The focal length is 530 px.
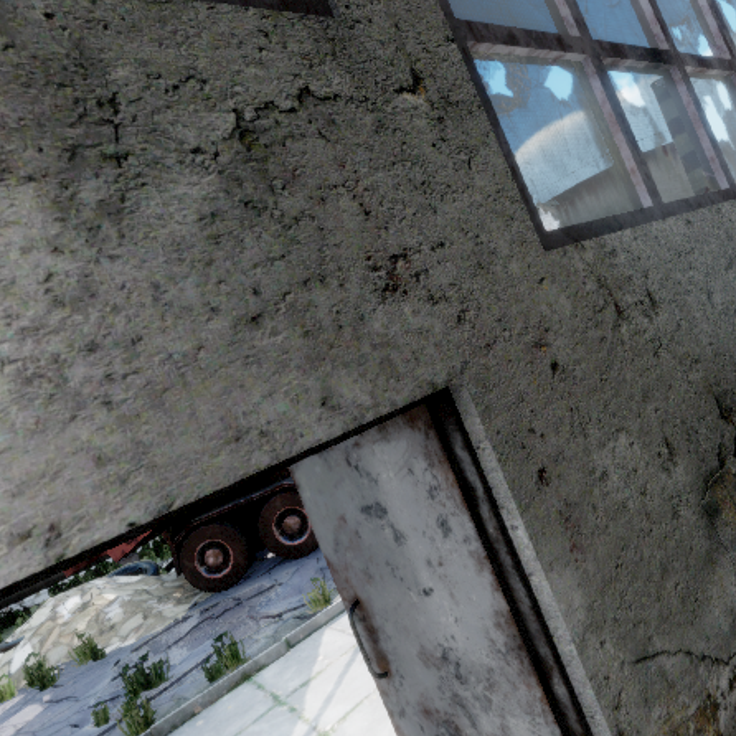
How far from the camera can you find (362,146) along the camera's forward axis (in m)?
2.08

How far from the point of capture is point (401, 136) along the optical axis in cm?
220

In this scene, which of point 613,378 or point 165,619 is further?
point 165,619

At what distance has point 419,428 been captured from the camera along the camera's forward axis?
7.30ft

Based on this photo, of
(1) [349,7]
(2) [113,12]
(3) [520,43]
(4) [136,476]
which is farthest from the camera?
(3) [520,43]

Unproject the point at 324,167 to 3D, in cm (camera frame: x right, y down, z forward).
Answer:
(-15, -74, 197)

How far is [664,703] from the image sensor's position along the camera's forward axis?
2140mm

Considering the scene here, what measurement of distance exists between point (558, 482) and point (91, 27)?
2.28 metres

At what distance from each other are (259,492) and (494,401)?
348 inches

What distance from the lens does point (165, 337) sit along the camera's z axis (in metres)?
1.55

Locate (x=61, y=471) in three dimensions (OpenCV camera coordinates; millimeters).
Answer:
(-733, 249, 1362)

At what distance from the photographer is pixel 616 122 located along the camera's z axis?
3.25 m

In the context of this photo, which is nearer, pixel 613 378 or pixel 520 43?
pixel 613 378

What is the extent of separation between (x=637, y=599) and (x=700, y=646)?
488 millimetres

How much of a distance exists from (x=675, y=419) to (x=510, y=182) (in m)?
1.53

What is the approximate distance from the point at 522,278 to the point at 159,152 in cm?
153

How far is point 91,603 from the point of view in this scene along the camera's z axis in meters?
10.9

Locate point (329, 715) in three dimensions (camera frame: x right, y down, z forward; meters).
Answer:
(-0.31, 2.96, 4.59)

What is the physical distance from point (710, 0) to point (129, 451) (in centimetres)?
634

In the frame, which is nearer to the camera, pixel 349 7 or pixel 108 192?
pixel 108 192

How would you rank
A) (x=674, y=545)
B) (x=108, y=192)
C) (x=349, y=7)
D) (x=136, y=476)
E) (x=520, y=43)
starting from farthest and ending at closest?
(x=520, y=43), (x=674, y=545), (x=349, y=7), (x=108, y=192), (x=136, y=476)

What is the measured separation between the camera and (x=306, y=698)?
504 cm

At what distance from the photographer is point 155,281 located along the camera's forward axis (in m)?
1.58
